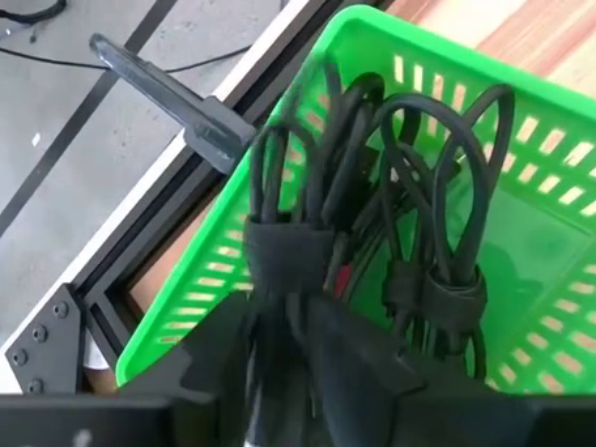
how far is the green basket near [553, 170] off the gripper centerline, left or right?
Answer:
right: 3 inches
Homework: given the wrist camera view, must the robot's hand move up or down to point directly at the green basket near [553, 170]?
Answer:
up
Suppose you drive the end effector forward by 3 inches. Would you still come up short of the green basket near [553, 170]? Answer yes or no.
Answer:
no
